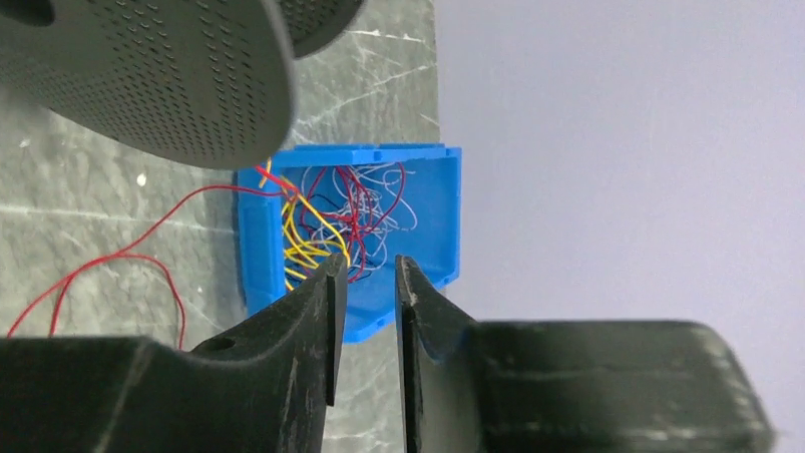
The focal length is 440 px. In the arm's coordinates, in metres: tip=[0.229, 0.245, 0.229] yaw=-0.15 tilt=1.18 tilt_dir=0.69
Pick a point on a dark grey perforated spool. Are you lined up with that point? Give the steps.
Dark grey perforated spool: pixel (153, 56)
Going straight down, the gripper lands at: (74, 221)
Offset right in the picture ≈ -0.053 m (measured in the arm's xy plane; from this camera angle, the point appears right of the landing spot)
Offset up in the picture ≈ 0.063 m
Picture right, in the arm's axes = (cos(yaw), sin(yaw)) = (cos(-0.15), sin(-0.15)) = (0.989, -0.149)
Picture up, in the arm's axes = (-sin(yaw), cos(yaw)) = (0.149, 0.989)
Move = offset right × picture right + offset up × picture up = -0.053 × (0.989, -0.149) + 0.063 × (0.149, 0.989) = (-0.043, 0.070) m
Goal = tip + move = (0.229, 0.245) + (-0.043, 0.070) = (0.186, 0.315) m
Distance to move = √((-0.043)² + 0.070²) = 0.082 m
Lined up (within 0.02 m)? 0.082 ≥ 0.02, so no
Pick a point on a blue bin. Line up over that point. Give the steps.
Blue bin: pixel (428, 243)
Going straight down, the gripper lands at: (74, 221)
Offset right in the picture ≈ 0.332 m
Offset up in the picture ≈ -0.058 m
Picture right, in the arm's axes = (cos(yaw), sin(yaw)) = (cos(-0.15), sin(-0.15)) = (0.989, -0.149)
Picture up, in the arm's axes = (-sin(yaw), cos(yaw)) = (0.149, 0.989)
Move = offset right × picture right + offset up × picture up = 0.332 × (0.989, -0.149) + (-0.058) × (0.149, 0.989) = (0.320, -0.107) m
Goal = tip + move = (0.229, 0.245) + (0.320, -0.107) = (0.549, 0.138) m
Distance to move = √(0.320² + (-0.107)²) = 0.337 m
Lined up to begin with (within 0.02 m)? 0.337 ≥ 0.02, so no
